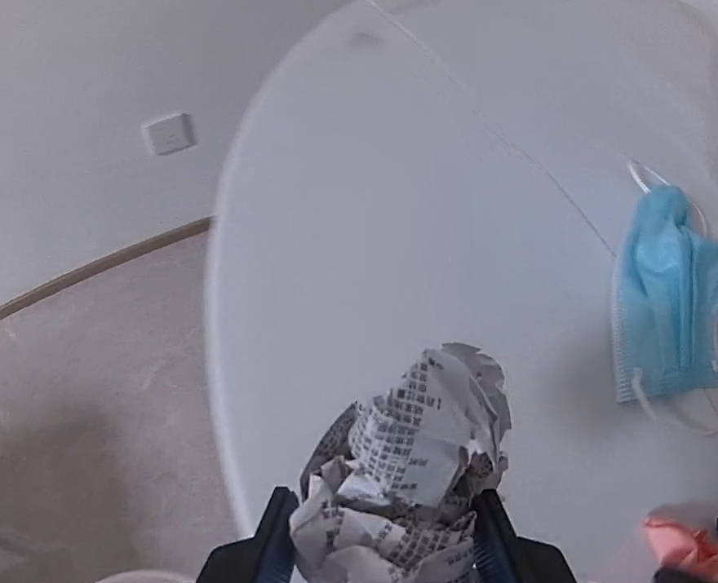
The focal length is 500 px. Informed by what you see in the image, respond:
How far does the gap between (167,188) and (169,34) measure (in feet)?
1.37

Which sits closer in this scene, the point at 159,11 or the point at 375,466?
the point at 375,466

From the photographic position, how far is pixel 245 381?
22.9cm

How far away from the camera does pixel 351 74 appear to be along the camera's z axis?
0.39 metres

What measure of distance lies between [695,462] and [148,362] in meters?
1.10

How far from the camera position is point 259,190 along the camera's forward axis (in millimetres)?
303

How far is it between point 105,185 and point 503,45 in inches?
37.73

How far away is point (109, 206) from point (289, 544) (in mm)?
1206

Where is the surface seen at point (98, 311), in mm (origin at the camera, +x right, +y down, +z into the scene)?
(-666, 25, 1168)

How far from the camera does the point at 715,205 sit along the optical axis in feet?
1.07

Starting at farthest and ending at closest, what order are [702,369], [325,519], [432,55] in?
[432,55], [702,369], [325,519]

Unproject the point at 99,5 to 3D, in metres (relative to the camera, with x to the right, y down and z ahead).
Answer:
(-0.470, -0.551, 0.725)

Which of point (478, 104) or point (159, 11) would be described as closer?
point (478, 104)

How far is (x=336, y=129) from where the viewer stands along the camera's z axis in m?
0.34

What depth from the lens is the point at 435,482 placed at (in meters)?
0.10

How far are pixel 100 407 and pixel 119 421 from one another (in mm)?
67

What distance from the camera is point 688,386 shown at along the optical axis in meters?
0.23

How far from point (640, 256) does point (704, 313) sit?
49 mm

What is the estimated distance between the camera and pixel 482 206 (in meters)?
0.30

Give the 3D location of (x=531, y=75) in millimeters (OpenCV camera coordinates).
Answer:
(150, -201, 407)

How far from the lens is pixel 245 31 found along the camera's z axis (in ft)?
3.02

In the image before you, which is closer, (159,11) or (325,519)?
(325,519)

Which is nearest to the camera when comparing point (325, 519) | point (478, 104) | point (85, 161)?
point (325, 519)
